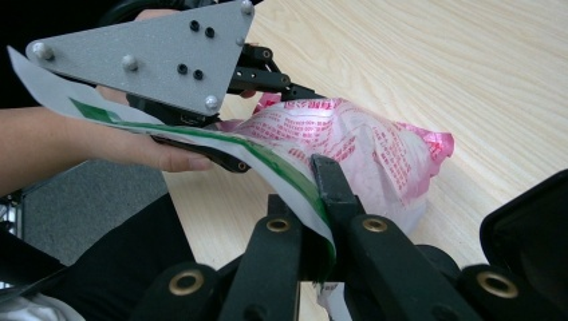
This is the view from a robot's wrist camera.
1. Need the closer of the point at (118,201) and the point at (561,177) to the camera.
The point at (561,177)
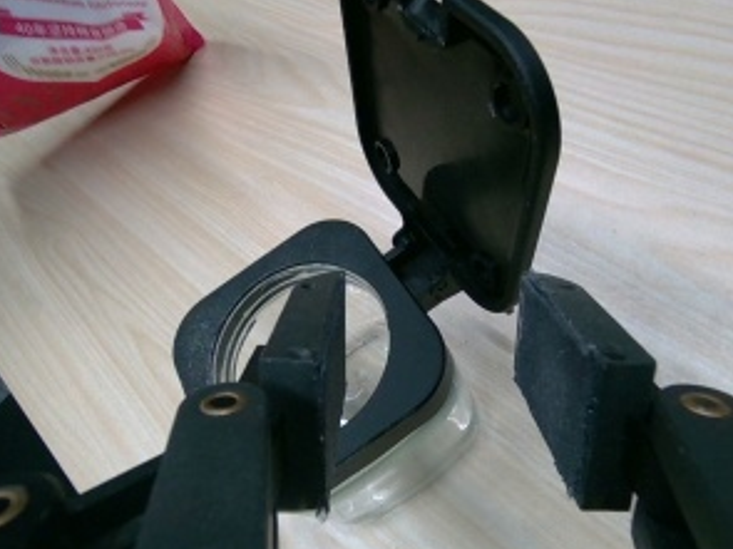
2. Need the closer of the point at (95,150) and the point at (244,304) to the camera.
The point at (244,304)
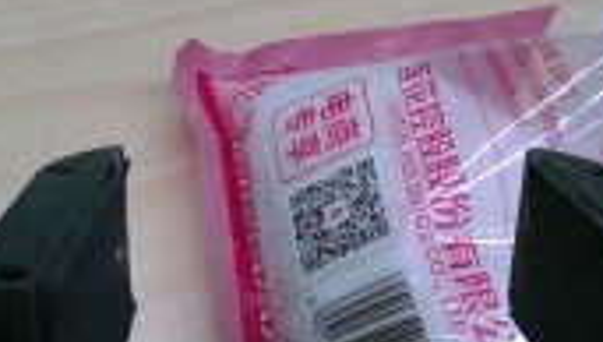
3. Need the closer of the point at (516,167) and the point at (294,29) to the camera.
The point at (516,167)
